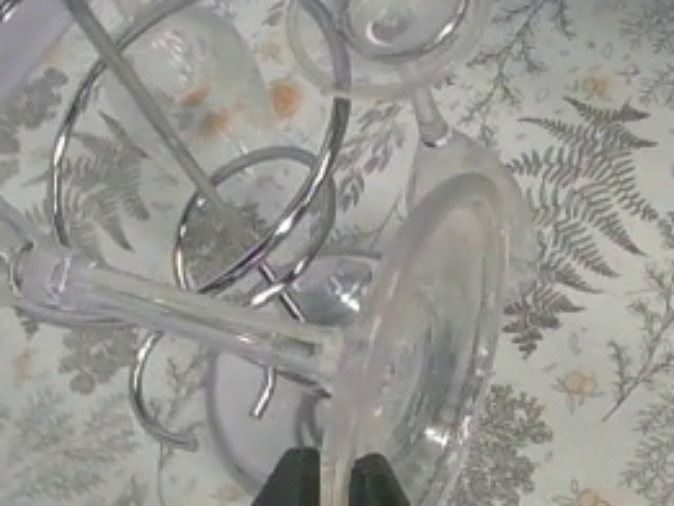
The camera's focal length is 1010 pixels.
Does the point at (45, 70) fall at a range of less than 200 cm from the camera? Answer: yes
camera to the point at (517, 37) distance pls
Reply in plain English. Answer: The estimated depth of the point at (517, 37) from the camera is 60.9 cm.
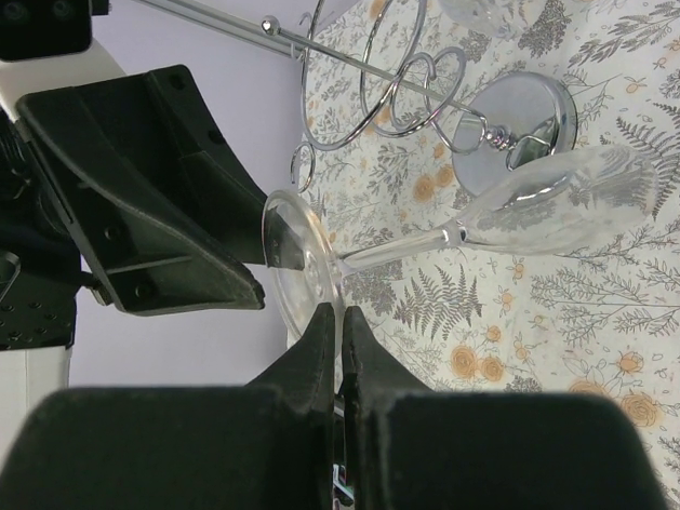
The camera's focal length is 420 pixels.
Does the point at (202, 146) fall at a range of less than 40 cm from the camera? Answer: yes
camera to the point at (547, 53) distance pls
Reply in plain English. Answer: The estimated depth of the point at (547, 53) from the camera is 44.9 cm.
